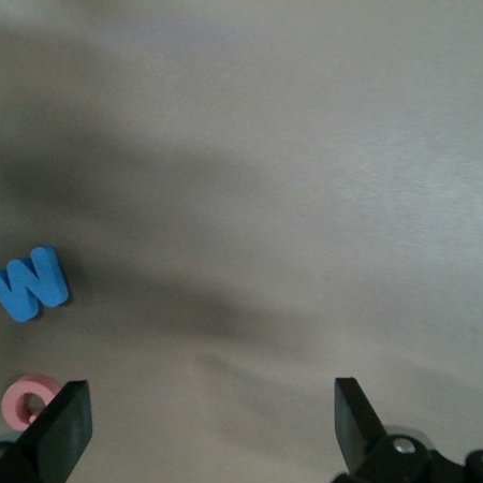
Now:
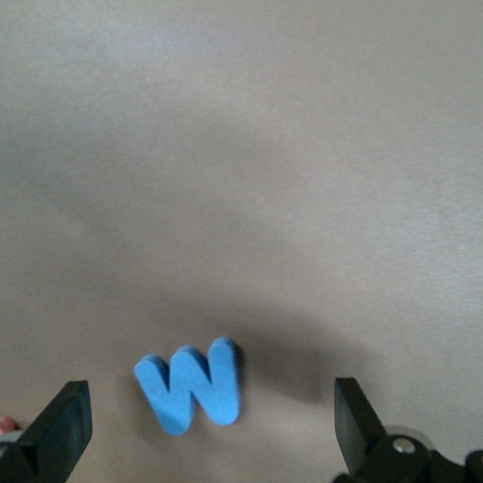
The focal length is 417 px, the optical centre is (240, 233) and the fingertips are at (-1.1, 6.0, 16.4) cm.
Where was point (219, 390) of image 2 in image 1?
[45, 281]
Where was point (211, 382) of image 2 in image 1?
[38, 276]
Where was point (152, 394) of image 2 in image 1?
[0, 295]
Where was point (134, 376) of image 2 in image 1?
out of view
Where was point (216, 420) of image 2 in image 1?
[47, 303]
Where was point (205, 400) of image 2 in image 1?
[37, 291]
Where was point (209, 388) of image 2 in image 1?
[37, 281]
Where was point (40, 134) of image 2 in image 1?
out of view
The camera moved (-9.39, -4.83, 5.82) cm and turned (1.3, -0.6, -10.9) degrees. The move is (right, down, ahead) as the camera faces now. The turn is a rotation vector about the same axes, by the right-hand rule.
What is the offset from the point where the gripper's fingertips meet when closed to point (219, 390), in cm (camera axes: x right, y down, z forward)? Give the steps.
In image 1: (45, 281)
Lens distortion: small
With the camera's turn undone = (45, 281) rotated by (-1.3, 0.6, 10.9) degrees = (43, 253)
Shift in x = 43 - 219 = -176 px
Pixels from centre = 43 - 240 = -197 px
Depth = (focal length * move right - pixels from centre * move ahead) / shift = (417 * (-9.39) - (-197) * 5.82) / (-176) = (-3915.63 - (-1146.54)) / (-176) = -2769.09 / (-176) = 15.7 cm
Right of the camera = (x - centre x) * depth / focal length = (219 - 240) * 15.7 / 417 = -0.8 cm
Down from the camera = (y - centre y) * depth / focal length = (390 - 233) * 15.7 / 417 = 5.9 cm
From the fingertips = (right, down, depth) - fingertips = (-0.8, 5.9, 15.7) - (-1.1, 6.0, 16.4) = (0.3, -0.1, -0.7) cm
Would the fingertips close on that exact spot? yes
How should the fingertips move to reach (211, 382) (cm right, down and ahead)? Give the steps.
In image 1: (38, 276)
Lens distortion: small
With the camera's turn undone = (38, 276) rotated by (-1.3, 0.6, 10.9) degrees = (38, 247)
Shift in x = 38 - 211 = -173 px
Pixels from centre = 38 - 240 = -202 px
Depth = (focal length * move right - pixels from centre * move ahead) / shift = (417 * (-9.39) - (-202) * 5.82) / (-173) = (-3915.63 - (-1175.64)) / (-173) = -2739.99 / (-173) = 15.8 cm
Right of the camera = (x - centre x) * depth / focal length = (211 - 240) * 15.8 / 417 = -1.1 cm
Down from the camera = (y - centre y) * depth / focal length = (382 - 233) * 15.8 / 417 = 5.6 cm
From the fingertips = (right, down, depth) - fingertips = (-1.1, 5.6, 15.8) - (-1.1, 6.0, 16.4) = (0.0, -0.4, -0.6) cm
Would the fingertips close on that exact spot? yes
